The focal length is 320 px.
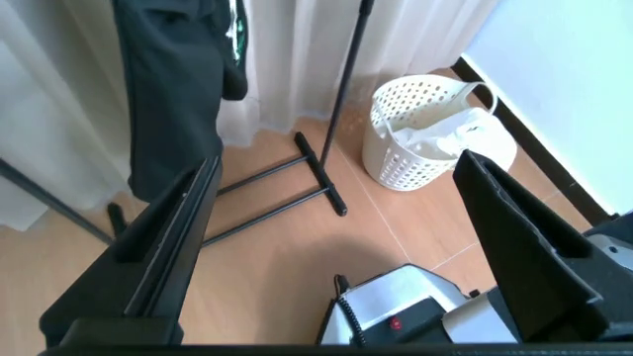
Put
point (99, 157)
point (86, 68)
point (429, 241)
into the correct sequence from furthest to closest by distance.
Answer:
point (429, 241) > point (99, 157) > point (86, 68)

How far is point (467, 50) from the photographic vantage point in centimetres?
169.4

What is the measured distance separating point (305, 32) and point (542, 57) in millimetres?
1076

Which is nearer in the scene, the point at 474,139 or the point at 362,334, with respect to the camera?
the point at 362,334

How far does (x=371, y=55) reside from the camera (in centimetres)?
132.5

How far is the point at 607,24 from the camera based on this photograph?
3.793 ft

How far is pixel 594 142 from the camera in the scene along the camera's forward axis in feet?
4.390

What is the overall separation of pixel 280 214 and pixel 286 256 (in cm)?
17.6

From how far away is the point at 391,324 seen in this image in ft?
2.950

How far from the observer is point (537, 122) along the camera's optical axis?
59.67 inches

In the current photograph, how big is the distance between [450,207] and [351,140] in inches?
20.84

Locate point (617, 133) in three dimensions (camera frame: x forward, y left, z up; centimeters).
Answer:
(125.8, -118.9, 19.2)

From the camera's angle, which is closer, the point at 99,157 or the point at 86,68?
the point at 86,68

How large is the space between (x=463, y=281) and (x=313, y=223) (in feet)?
2.045

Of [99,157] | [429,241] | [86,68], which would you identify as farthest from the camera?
[429,241]

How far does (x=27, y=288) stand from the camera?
3.594 feet

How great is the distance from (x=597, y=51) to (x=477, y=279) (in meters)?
0.979

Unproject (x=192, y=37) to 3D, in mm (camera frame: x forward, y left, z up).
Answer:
(454, 174, 205)

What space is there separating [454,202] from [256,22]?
3.511 feet

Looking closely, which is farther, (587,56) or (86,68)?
(587,56)

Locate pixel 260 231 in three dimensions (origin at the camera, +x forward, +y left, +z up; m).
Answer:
(1.264, 0.212, -0.198)

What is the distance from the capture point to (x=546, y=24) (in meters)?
1.322

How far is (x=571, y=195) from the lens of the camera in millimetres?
1474
